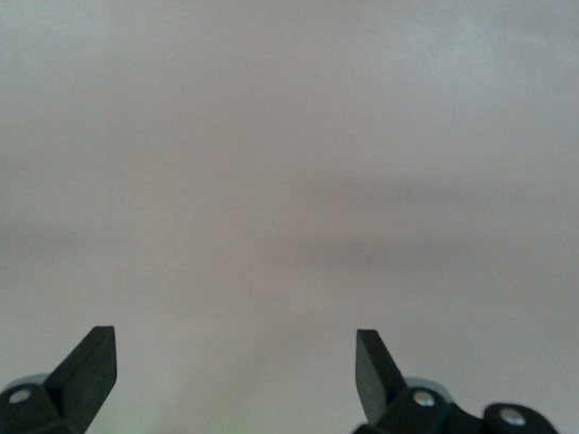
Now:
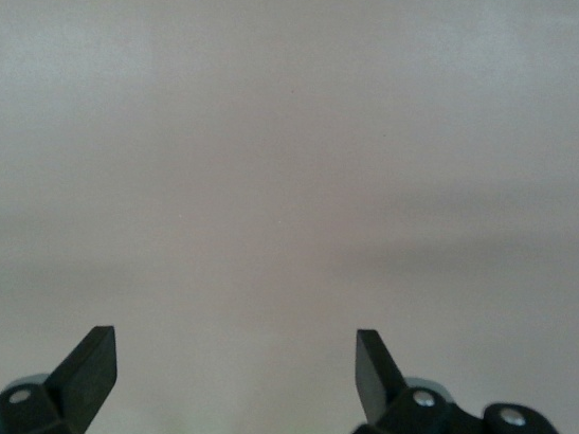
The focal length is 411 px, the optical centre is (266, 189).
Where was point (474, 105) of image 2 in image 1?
[441, 114]
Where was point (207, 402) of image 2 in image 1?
[138, 391]
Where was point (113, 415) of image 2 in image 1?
hidden
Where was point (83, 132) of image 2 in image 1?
[21, 92]
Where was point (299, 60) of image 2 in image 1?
[270, 44]
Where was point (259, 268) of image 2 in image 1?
[206, 258]
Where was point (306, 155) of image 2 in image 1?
[267, 145]
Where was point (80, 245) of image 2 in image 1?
[9, 217]
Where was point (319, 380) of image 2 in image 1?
[256, 375]
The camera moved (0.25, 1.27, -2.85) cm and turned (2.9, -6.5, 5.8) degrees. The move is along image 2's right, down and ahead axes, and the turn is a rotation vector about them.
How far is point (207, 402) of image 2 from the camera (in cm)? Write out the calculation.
Match in image 1: (138, 391)
Lens distortion: small
With the camera's turn undone = (138, 391) rotated by (-2.9, 6.5, -5.8) degrees = (207, 422)
Parallax in y = 422 - 402 = 20 px
Pixels from centre = 422 - 189 = 233 px
Depth = (focal length * move down - pixels from centre * move ahead) / parallax = (411 * 1.27 - 233 * (-2.85)) / 20 = (521.97 - (-664.05)) / 20 = 1186.02 / 20 = 59.3 cm
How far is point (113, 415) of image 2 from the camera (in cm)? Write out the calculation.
Match in image 1: hidden, so can't triangulate
Depth: about 61.2 cm
